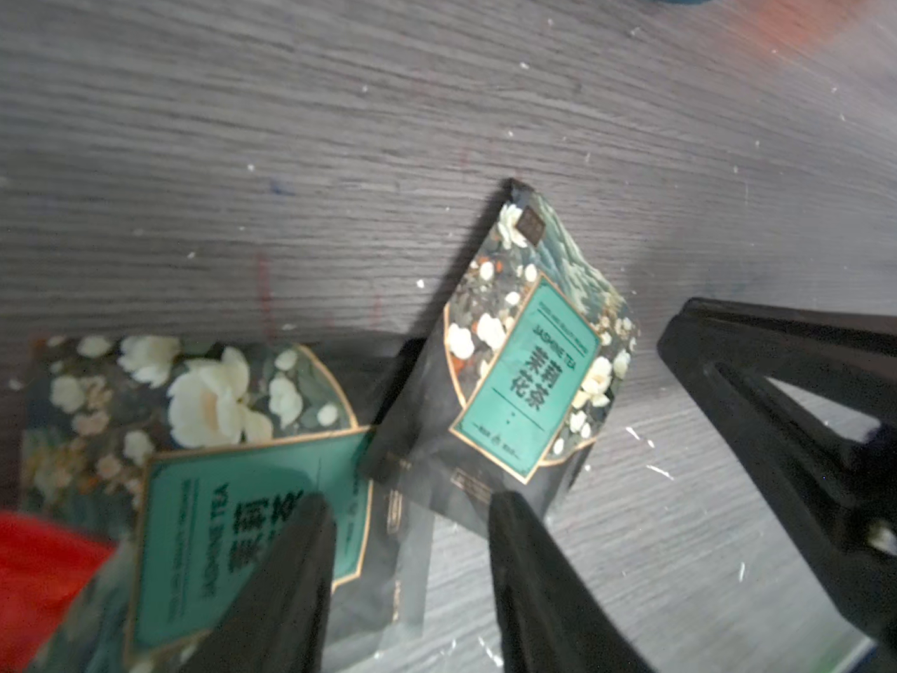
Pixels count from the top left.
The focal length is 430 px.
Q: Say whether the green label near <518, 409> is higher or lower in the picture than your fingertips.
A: higher
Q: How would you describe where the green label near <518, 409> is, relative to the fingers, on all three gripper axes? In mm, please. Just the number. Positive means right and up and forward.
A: (+34, +1, +32)
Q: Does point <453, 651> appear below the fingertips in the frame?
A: yes
